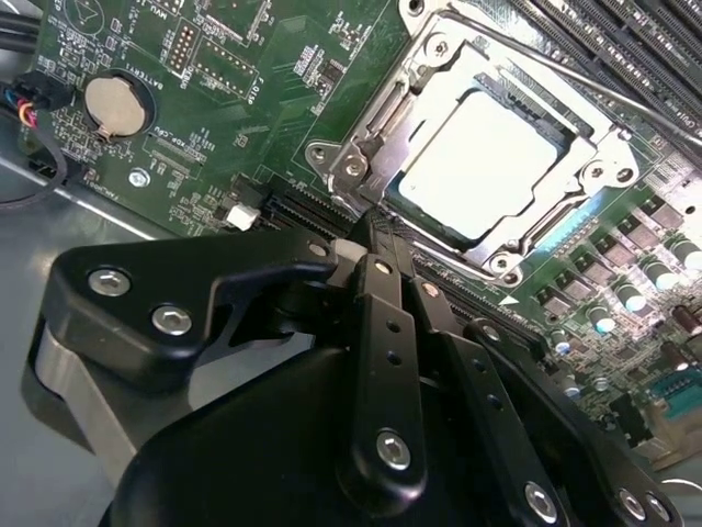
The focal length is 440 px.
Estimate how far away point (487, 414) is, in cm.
7.8
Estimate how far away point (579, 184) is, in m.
0.154
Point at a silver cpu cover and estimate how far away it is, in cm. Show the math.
Position in the image: (498, 172)
Edges: (417, 245), (535, 63)
Size in pixels = √((535 − 417)² + (245 − 63)²) = 217 px
Actual size ≈ 7.4 cm
Distance from the camera = focal length × actual size ÷ size in pixels = 440 × 7.4 ÷ 217 = 15.0 cm
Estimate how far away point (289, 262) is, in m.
0.100
